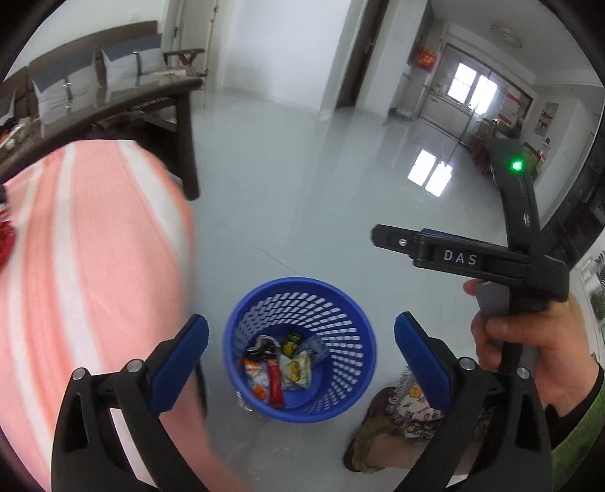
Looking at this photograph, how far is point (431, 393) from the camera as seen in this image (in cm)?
6.6

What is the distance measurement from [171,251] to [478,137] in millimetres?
5005

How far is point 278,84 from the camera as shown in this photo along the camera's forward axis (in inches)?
76.25

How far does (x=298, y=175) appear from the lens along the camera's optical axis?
1128 mm

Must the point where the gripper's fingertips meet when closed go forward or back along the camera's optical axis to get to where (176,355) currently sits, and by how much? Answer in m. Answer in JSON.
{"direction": "back", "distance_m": 0.055}

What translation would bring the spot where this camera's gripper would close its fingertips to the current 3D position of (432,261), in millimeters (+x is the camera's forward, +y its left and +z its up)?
(2, -84, 30)

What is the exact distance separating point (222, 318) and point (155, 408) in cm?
56.9

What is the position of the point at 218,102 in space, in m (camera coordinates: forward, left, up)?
(1.826, 0.828, 1.499)

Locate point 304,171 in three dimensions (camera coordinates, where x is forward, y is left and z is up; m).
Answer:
(1.165, -0.013, 0.435)

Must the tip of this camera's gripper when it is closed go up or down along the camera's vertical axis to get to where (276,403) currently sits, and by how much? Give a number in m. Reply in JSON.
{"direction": "down", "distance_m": 0.295}

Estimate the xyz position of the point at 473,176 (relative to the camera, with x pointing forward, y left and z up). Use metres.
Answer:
(2.239, -2.195, 0.995)

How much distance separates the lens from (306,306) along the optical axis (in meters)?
0.469

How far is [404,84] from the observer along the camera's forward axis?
2683 mm

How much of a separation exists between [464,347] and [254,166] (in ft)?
4.078

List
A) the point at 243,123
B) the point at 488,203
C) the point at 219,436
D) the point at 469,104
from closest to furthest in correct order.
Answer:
the point at 219,436 → the point at 243,123 → the point at 488,203 → the point at 469,104

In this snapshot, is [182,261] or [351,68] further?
[351,68]

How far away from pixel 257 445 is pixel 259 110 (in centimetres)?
225.2

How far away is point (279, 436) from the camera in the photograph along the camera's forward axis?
16.53 inches

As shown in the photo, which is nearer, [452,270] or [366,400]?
[452,270]

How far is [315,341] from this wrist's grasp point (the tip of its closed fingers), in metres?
0.422

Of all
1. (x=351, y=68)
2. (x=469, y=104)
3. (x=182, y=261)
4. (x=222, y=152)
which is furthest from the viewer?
(x=469, y=104)

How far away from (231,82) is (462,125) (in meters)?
4.410

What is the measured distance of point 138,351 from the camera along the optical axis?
0.094m

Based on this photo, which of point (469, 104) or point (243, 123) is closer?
point (243, 123)

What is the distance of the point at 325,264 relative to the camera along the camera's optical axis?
784 millimetres

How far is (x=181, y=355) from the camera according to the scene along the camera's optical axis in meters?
0.080

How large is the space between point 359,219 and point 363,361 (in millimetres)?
727
